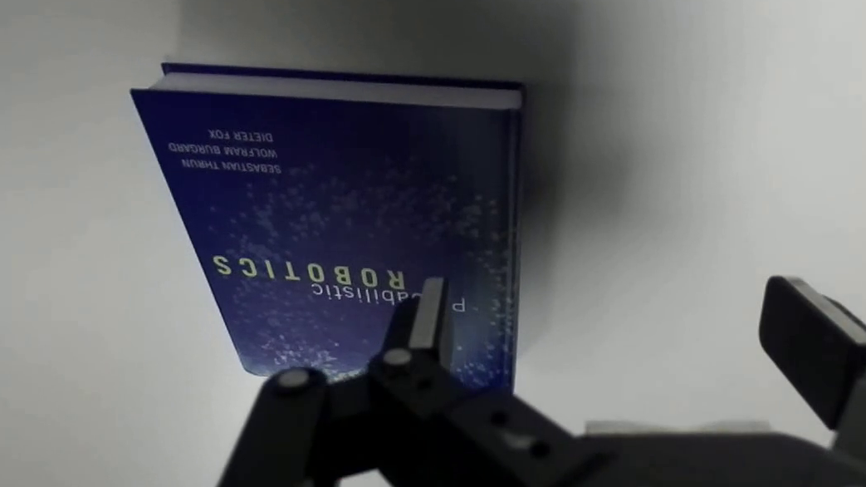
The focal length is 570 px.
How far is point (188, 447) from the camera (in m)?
0.578
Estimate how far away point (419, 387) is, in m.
0.107
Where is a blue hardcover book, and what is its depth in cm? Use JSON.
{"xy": [342, 173], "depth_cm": 31.8}
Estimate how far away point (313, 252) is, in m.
0.356
